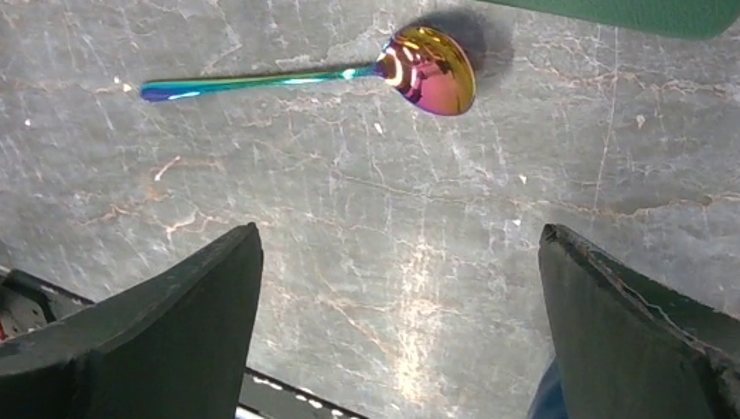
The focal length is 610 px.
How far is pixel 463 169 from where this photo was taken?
28.6 cm

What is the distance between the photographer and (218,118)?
1.117 feet

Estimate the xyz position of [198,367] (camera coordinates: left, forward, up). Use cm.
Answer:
(2.9, 10.8, -2.7)

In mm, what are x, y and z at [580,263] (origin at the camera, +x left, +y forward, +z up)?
(-40, 115, -10)

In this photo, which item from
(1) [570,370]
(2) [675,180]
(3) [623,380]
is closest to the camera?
(3) [623,380]

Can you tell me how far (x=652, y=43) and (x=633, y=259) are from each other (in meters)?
0.10

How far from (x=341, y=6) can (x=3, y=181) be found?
1.134 feet

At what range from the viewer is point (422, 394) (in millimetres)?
388

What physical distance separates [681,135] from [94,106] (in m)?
0.33

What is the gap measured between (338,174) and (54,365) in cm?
25.7

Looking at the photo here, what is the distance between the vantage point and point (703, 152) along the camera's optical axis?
0.23 metres

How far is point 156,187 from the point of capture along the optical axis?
0.40 m

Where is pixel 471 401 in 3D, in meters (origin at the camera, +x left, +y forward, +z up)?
(-0.062, 0.372, -0.115)

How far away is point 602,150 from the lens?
251mm

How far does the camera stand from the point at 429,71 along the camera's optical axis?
23.7 centimetres

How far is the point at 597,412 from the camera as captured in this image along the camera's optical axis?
0.10m

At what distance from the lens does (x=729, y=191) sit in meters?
0.24

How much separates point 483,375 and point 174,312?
0.29m

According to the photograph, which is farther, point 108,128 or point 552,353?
point 108,128

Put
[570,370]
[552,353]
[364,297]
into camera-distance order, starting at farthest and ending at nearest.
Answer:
[364,297]
[552,353]
[570,370]

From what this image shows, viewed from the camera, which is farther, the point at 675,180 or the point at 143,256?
the point at 143,256

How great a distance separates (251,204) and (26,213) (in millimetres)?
231

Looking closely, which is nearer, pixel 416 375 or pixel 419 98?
pixel 419 98
